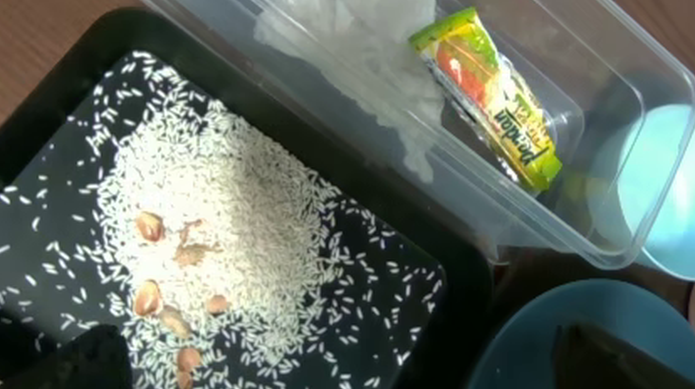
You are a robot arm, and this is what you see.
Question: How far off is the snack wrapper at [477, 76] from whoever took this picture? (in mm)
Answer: Measured from the camera, the snack wrapper at [477, 76] is 362 mm away.

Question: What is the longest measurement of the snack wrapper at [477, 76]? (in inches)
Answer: At its longest, the snack wrapper at [477, 76] measures roughly 5.3 in.

